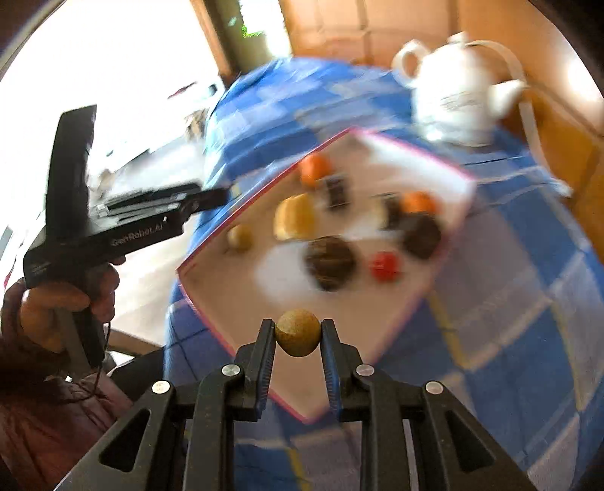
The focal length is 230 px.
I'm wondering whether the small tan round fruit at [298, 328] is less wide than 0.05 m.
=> yep
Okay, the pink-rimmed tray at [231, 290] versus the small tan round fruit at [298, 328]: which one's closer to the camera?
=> the small tan round fruit
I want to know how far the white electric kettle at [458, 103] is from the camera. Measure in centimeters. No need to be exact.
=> approximately 21 cm
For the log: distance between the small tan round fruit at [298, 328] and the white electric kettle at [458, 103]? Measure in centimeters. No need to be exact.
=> approximately 36 cm
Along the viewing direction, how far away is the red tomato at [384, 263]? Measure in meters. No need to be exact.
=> approximately 0.18 m
